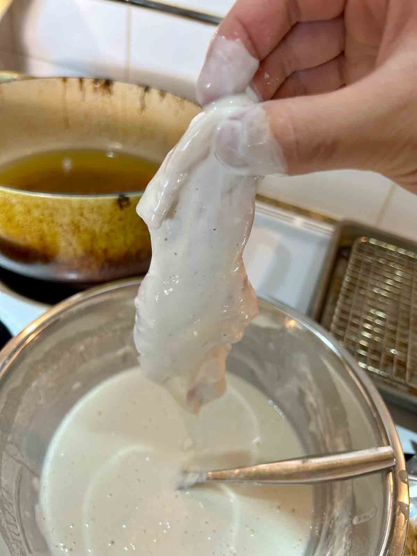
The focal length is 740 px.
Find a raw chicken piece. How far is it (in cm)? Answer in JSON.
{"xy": [196, 264], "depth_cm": 29.3}
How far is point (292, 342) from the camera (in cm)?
36.6
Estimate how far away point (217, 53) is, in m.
0.274
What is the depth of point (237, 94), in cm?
27.3
